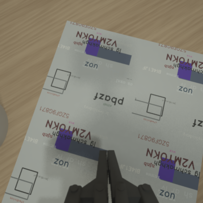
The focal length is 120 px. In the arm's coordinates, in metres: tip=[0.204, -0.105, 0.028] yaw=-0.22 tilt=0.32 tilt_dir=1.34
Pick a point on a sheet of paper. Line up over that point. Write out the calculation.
Sheet of paper: pixel (116, 114)
Where the gripper would land: (105, 149)
Error right in the image ~ 0.014 m
Error up in the image ~ 0.041 m
Image right, in the arm's axes = (cos(yaw), sin(yaw)) = (cos(-0.22), sin(-0.22)) = (0.976, -0.218)
Image up, in the arm's axes = (-sin(yaw), cos(yaw)) = (0.218, 0.976)
Move = error right * image right + error up * image up = 0.014 * (0.976, -0.218) + 0.041 * (0.218, 0.976) = (0.023, 0.037) m
New position = tip + move = (0.204, -0.105) + (0.023, 0.037) = (0.227, -0.068) m
Distance to move = sqrt(0.023**2 + 0.037**2) = 0.044 m
Lined up before the move (within 0.02 m)? 0.044 >= 0.02, so no
